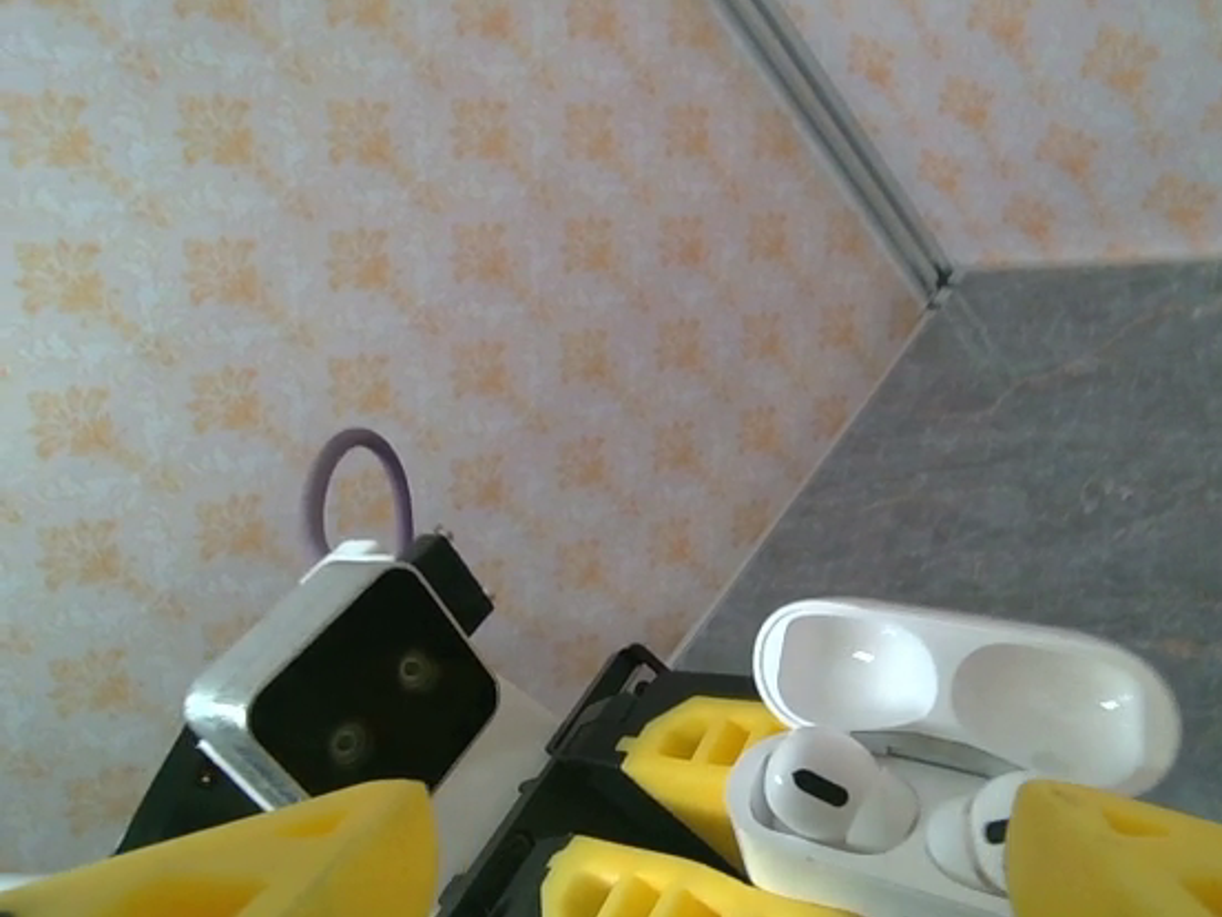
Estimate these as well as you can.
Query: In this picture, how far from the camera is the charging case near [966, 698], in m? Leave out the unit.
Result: 0.124
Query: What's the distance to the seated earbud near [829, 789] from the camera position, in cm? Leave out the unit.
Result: 11.8
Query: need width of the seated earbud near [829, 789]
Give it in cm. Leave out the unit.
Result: 1.4
